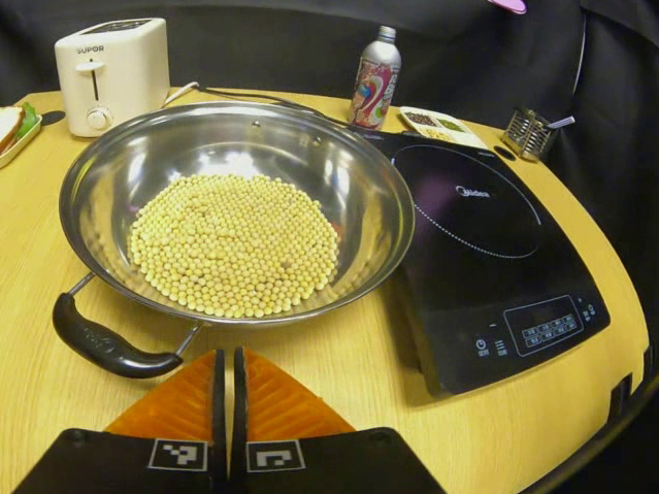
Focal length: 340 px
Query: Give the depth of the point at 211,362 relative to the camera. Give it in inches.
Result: 5.2 in.
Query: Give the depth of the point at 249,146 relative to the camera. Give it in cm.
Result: 31.0 cm.
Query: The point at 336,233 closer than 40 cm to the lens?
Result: Yes.
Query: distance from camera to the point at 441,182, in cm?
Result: 33.7 cm.
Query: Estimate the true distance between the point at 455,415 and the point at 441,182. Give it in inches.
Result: 10.0 in.
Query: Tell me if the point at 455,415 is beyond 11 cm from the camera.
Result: Yes.
